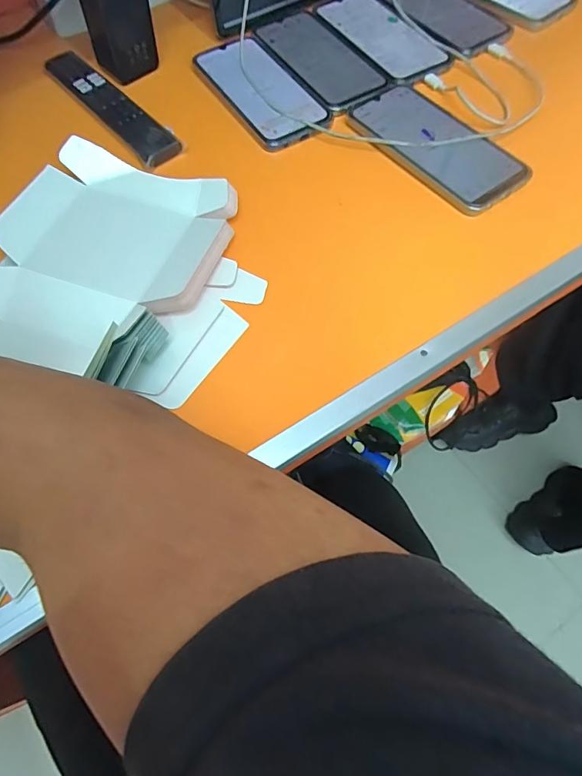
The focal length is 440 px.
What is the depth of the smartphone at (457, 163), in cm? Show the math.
Edge pixels: (370, 99), (507, 196)
Physical span parallel to the image plane ≈ 16.0 cm
Span in the image = sqrt((507 - 370)^2 + (196 - 99)^2) = 168 px
Distance from the camera = focal length * physical span / span in the image = 440 * 16.0 / 168 = 41.9 cm
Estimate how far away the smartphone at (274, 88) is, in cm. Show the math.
Edge pixels: (215, 48), (306, 138)
Physical span parallel to the image plane ≈ 13.6 cm
Span in the image = sqrt((306 - 215)^2 + (138 - 48)^2) = 128 px
Distance from the camera = focal length * physical span / span in the image = 440 * 13.6 / 128 = 46.8 cm
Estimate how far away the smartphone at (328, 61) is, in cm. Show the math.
Edge pixels: (271, 23), (361, 101)
Physical span parallel to the image plane ≈ 13.2 cm
Span in the image = sqrt((361 - 271)^2 + (101 - 23)^2) = 119 px
Distance from the camera = focal length * physical span / span in the image = 440 * 13.2 / 119 = 48.8 cm
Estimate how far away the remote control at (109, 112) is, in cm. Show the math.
Edge pixels: (58, 54), (169, 160)
Physical span parallel to the image plane ≈ 16.2 cm
Span in the image = sqrt((169 - 58)^2 + (160 - 54)^2) = 153 px
Distance from the camera = focal length * physical span / span in the image = 440 * 16.2 / 153 = 46.6 cm
